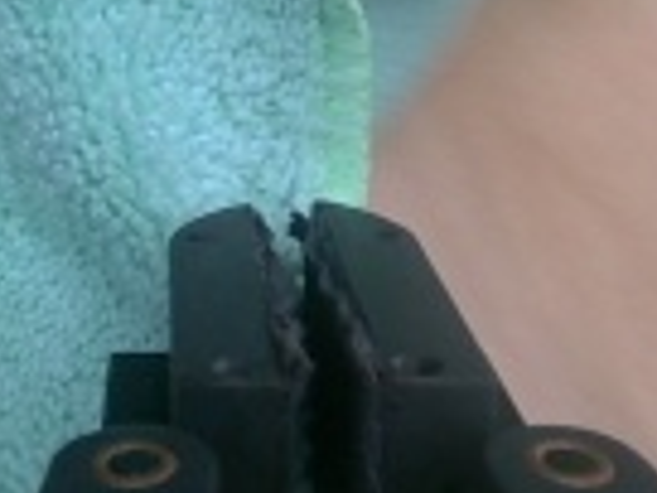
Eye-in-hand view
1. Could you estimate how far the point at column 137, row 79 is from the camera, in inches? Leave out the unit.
4.9
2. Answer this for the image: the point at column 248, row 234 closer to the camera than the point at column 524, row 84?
yep
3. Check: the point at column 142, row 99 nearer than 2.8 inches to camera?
nope
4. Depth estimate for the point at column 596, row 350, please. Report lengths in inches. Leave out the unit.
6.3
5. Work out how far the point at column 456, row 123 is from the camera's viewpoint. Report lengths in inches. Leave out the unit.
6.7
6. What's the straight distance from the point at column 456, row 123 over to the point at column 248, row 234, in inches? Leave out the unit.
3.0
